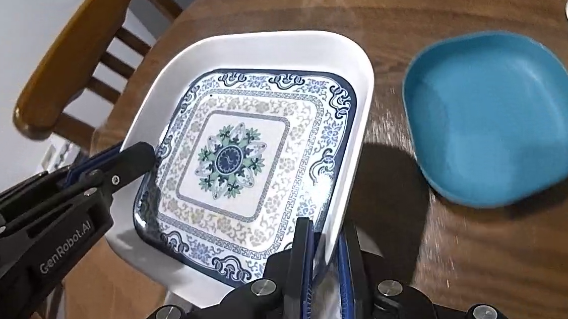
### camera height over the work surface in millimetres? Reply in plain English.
The camera is at 193 millimeters.

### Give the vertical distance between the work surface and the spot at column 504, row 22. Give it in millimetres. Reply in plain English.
It's 0 millimeters up.

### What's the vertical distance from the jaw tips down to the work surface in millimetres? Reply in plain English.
The drop is 69 millimeters.

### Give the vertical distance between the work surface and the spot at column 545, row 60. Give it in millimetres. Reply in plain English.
Its height is 22 millimeters.

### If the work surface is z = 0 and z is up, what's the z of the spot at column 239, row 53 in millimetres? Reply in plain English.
It's 82 millimeters up.

